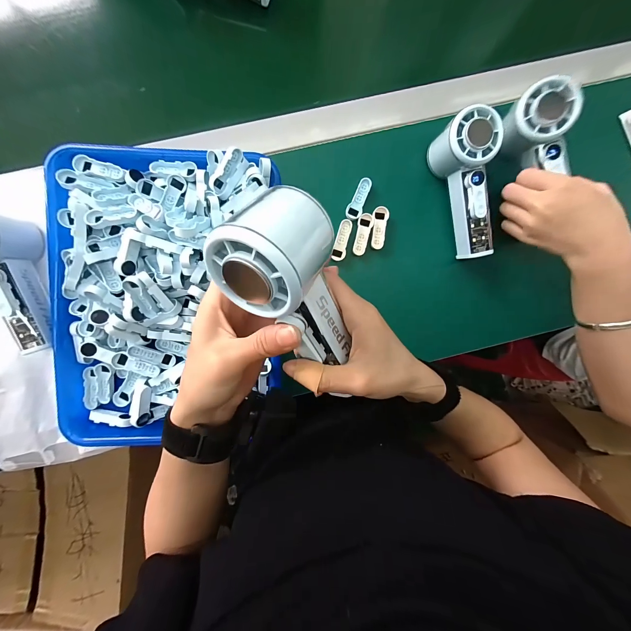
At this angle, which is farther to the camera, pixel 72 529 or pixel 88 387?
pixel 72 529

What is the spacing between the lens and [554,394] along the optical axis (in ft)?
3.428

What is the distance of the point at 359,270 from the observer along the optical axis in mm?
345

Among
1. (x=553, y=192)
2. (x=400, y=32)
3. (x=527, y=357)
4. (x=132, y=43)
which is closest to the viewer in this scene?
(x=553, y=192)

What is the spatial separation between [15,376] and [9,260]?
0.432 feet

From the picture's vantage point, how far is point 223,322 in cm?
18.2

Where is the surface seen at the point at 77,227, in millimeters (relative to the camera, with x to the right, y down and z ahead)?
(-250, -92, 285)

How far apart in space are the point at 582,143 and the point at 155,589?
0.701 metres

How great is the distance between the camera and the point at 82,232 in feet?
0.940

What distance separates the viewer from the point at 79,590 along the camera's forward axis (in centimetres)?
54.6

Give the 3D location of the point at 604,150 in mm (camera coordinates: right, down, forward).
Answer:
(395, -226, 372)

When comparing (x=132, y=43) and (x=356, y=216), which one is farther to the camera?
(x=132, y=43)

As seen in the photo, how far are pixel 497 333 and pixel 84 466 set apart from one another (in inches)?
31.87

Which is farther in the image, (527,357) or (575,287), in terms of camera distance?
(527,357)

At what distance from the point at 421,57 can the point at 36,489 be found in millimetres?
1641

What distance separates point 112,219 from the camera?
287mm

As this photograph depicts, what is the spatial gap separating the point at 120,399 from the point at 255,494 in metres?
0.210

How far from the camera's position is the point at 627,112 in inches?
13.69

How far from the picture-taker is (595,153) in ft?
1.246

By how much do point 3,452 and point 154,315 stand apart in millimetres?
235

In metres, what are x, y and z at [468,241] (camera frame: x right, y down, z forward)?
(0.179, -0.086, 0.317)

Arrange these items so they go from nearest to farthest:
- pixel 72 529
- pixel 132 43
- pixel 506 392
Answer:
pixel 132 43 < pixel 72 529 < pixel 506 392

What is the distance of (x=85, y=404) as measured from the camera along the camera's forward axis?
0.320 meters
